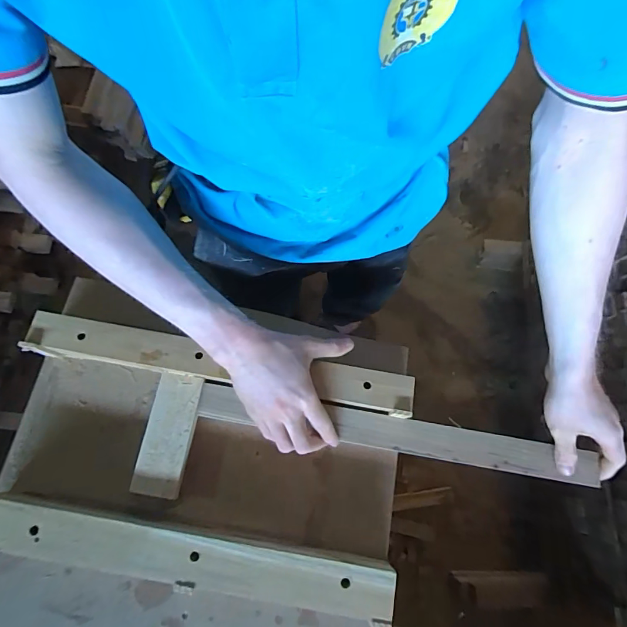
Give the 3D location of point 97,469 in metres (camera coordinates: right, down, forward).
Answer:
(-0.253, 0.182, 0.465)

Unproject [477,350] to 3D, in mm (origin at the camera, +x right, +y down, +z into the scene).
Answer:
(572, 128, 1389)

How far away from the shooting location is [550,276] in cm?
39.3

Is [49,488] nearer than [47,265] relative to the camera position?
Yes

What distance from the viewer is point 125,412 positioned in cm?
48.8

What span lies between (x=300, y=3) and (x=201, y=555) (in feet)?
1.508

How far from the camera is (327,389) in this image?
1.503 feet

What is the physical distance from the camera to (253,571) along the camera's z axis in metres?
0.405

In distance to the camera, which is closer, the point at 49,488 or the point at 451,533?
the point at 49,488

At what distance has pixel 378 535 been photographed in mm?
455

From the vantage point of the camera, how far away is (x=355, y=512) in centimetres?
46.3

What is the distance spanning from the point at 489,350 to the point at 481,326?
88mm

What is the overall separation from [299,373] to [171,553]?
222 millimetres

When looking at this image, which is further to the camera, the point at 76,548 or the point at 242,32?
the point at 76,548

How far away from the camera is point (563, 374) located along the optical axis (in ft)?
1.371

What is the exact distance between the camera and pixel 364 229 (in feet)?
1.542

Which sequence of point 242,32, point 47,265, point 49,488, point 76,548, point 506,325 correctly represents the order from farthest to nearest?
point 506,325
point 47,265
point 49,488
point 76,548
point 242,32

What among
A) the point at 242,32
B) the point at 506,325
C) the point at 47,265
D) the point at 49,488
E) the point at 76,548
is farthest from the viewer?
the point at 506,325

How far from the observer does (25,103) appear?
0.270m

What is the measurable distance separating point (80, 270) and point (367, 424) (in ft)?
3.508

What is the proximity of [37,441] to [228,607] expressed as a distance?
29.3 centimetres

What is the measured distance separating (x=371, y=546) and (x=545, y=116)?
464 mm

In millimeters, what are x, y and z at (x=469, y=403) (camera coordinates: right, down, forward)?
(501, 287, 1275)
